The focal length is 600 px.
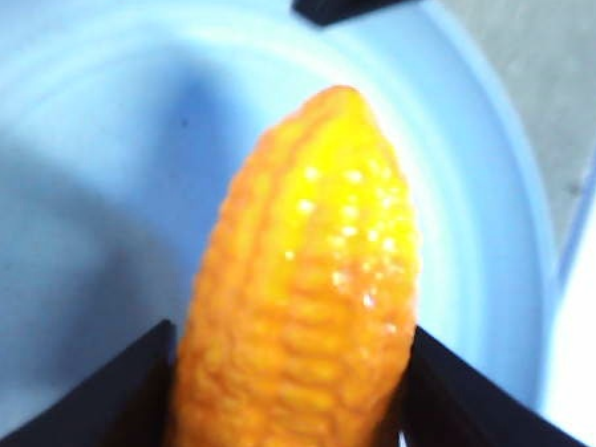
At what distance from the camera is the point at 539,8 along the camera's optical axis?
0.316 meters

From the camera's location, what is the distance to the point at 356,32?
0.623 feet

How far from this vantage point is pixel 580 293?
313mm

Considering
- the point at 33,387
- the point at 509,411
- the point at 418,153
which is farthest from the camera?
the point at 418,153

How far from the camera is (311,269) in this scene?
0.100 m

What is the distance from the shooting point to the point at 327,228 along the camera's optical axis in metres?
0.101

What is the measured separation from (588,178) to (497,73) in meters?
0.074

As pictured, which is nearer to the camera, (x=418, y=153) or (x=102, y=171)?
(x=102, y=171)

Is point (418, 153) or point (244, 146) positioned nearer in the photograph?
point (244, 146)

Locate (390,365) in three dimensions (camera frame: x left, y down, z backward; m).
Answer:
(-0.016, 0.025, -0.107)

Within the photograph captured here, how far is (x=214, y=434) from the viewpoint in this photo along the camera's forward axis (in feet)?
0.332

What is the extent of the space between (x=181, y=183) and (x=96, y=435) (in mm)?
104

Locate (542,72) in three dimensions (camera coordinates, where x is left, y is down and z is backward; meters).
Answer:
(-0.127, -0.079, -0.314)

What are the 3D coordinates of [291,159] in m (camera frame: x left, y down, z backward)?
(0.001, -0.011, -0.106)

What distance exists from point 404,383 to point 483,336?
12.5 centimetres

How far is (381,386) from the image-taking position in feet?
0.343

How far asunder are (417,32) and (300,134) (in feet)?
0.403

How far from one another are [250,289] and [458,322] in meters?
0.128

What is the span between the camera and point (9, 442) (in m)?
0.080

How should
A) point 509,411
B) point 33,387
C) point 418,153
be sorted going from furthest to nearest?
1. point 418,153
2. point 33,387
3. point 509,411

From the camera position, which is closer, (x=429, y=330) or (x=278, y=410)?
(x=278, y=410)

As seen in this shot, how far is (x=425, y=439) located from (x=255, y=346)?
0.032 m

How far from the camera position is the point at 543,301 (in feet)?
0.908
